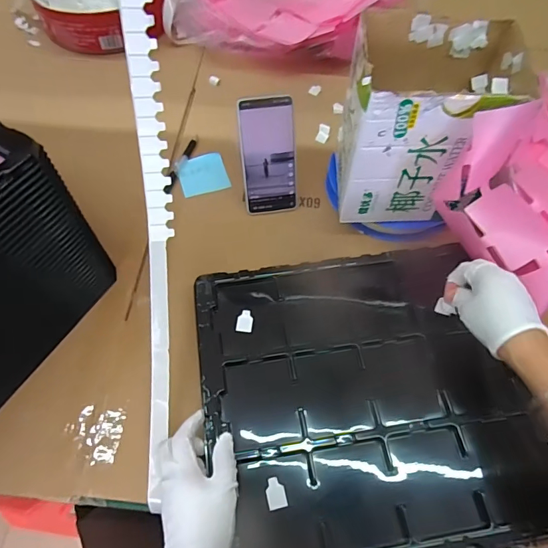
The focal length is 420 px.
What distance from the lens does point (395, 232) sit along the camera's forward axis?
60.6cm

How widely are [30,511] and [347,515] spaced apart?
57.5 cm

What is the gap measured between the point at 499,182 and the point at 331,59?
461 mm

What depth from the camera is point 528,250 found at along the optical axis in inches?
18.72

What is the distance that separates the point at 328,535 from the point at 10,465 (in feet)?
1.152

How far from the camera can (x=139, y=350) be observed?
21.32 inches

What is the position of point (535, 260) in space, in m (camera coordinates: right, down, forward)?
(0.295, -0.016, 0.474)

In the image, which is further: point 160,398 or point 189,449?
point 160,398

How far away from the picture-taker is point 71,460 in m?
0.469

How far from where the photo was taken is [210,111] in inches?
29.62

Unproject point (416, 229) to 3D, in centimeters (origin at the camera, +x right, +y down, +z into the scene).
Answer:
(20.3, -6.3, 59.6)

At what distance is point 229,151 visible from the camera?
696 mm

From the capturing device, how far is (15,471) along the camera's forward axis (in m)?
0.459

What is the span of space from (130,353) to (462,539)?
0.419m

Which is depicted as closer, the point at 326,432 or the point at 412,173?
the point at 326,432

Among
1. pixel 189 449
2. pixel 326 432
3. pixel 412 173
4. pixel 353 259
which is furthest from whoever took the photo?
pixel 353 259

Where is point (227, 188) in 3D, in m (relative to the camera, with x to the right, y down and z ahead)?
(-0.074, -0.136, 0.663)

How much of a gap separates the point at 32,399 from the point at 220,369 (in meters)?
0.232

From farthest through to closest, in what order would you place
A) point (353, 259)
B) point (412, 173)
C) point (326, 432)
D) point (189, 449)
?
point (353, 259) > point (412, 173) > point (326, 432) > point (189, 449)

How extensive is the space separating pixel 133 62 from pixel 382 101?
0.250m

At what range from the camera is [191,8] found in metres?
0.801

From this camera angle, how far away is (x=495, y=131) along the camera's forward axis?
1.423 feet

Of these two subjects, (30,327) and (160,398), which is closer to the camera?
(160,398)
